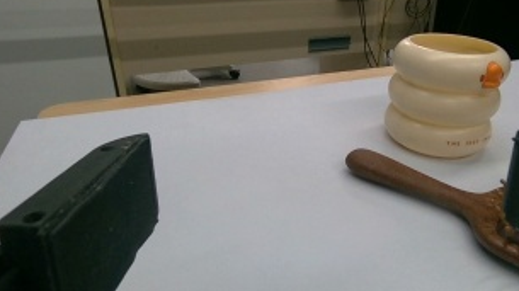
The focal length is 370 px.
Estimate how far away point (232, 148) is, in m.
0.357
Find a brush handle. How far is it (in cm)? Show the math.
Position in the image: (371, 165)
Edge pixels: (348, 157), (474, 204)
Apparent span = √((474 − 348)² + (204 − 157)²) = 134 px
Physical span ≈ 10.1 cm
Distance from the camera = focal length × physical span ÷ apparent span = 370 × 10.1 ÷ 134 = 27.9 cm
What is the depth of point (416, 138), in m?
0.344
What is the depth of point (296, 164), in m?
0.334
